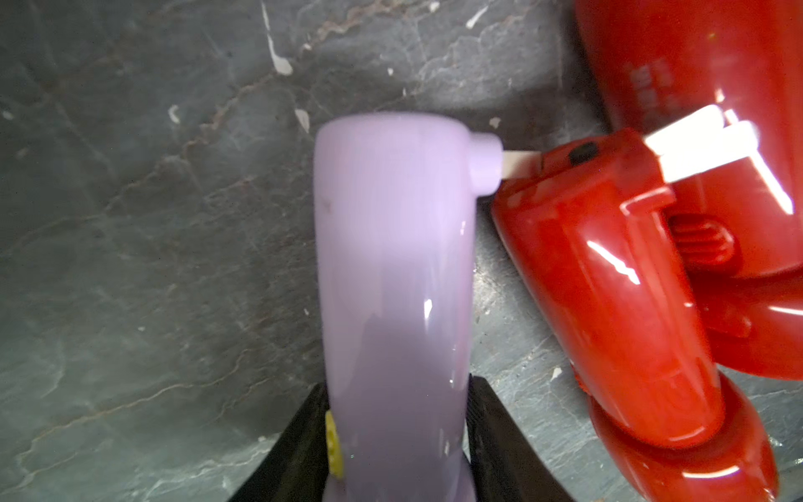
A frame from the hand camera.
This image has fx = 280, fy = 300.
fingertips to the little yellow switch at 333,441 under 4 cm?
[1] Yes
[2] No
[1]
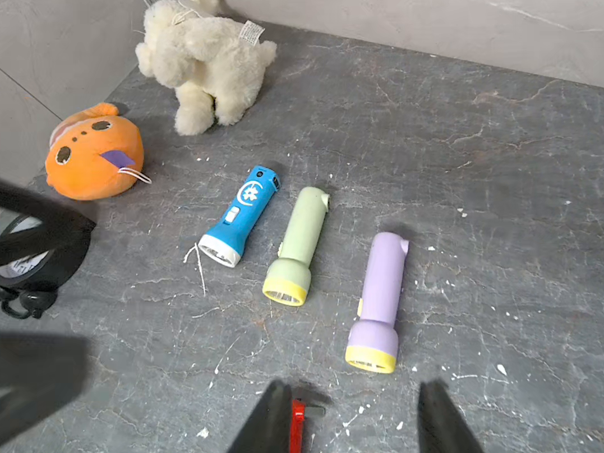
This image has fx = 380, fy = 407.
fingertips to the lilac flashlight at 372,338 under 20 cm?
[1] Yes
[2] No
[2]
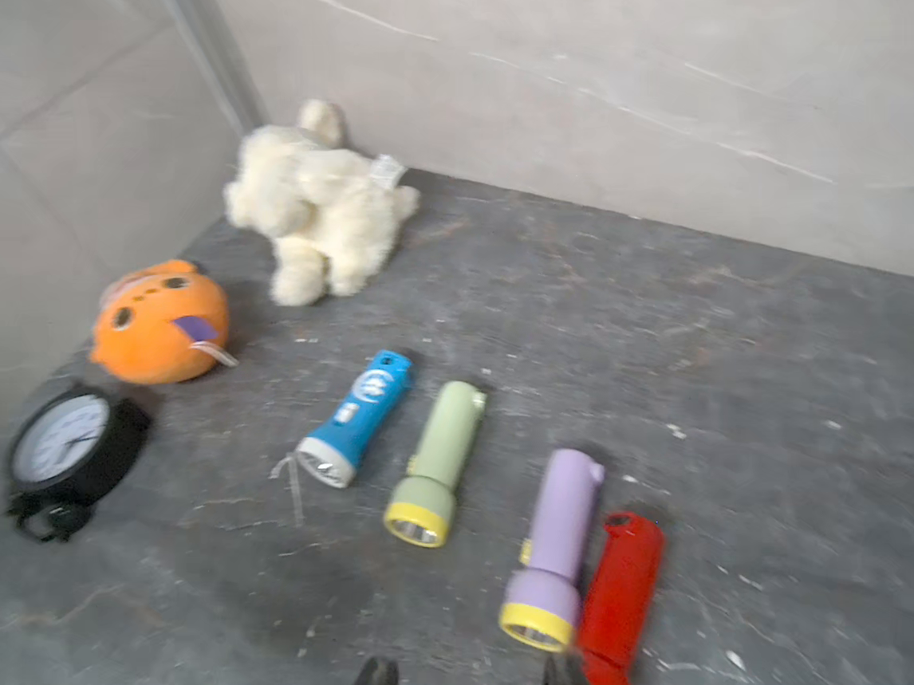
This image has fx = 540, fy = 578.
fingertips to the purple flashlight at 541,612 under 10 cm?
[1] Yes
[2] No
[2]
